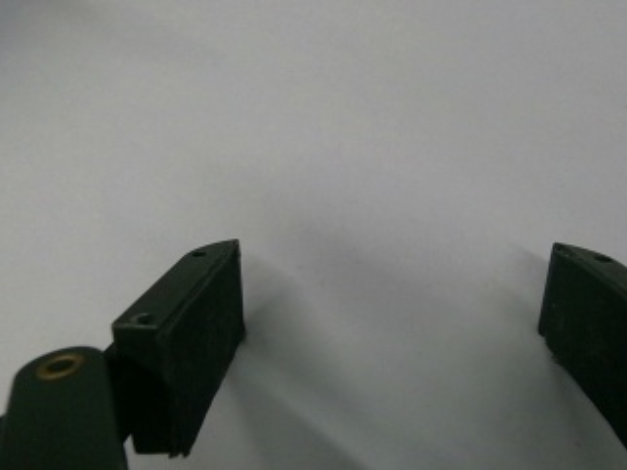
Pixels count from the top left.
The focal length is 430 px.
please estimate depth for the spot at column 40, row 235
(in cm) 12.5 centimetres.
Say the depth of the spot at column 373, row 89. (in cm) 14.2 centimetres.
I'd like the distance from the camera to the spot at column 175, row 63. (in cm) 15.6 centimetres.
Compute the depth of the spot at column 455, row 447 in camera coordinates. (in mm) 88 millimetres.
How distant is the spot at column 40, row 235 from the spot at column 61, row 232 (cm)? 0.6 centimetres.
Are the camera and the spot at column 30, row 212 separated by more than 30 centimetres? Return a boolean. False
